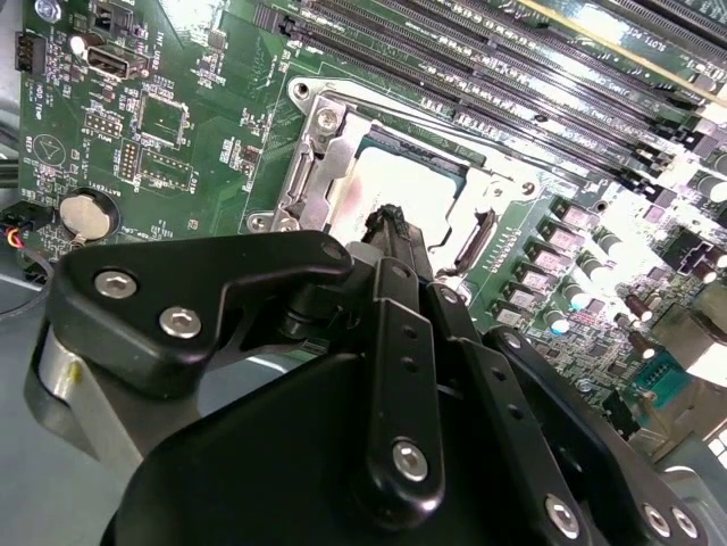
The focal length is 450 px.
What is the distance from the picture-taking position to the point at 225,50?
6.17 inches

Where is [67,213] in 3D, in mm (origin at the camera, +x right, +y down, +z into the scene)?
(-120, -23, 182)

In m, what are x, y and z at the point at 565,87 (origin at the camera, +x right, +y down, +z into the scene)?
(0.072, -0.064, 0.158)

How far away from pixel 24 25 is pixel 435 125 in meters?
0.147

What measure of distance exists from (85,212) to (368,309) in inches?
5.53

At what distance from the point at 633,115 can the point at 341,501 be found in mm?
167

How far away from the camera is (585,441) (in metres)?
0.097

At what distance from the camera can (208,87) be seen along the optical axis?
0.163 m

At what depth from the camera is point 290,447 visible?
2.64 inches

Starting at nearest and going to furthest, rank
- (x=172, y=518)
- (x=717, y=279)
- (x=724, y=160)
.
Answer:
(x=172, y=518)
(x=724, y=160)
(x=717, y=279)

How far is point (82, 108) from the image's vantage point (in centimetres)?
16.8

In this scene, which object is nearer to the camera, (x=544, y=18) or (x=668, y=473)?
(x=544, y=18)

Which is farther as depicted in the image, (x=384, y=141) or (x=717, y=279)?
(x=717, y=279)

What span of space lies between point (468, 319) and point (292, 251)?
5.1cm

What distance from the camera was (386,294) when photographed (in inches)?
4.30

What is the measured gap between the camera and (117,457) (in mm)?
68

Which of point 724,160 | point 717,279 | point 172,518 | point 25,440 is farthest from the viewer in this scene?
point 717,279

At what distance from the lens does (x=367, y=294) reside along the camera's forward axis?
11.4 centimetres

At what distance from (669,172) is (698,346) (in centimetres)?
7.7

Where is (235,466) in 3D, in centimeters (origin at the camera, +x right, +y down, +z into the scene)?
(-1.7, 2.7, 6.1)

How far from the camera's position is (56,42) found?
15.7 centimetres

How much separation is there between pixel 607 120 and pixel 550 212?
0.129 ft

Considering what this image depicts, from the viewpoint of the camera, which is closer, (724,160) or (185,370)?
(185,370)
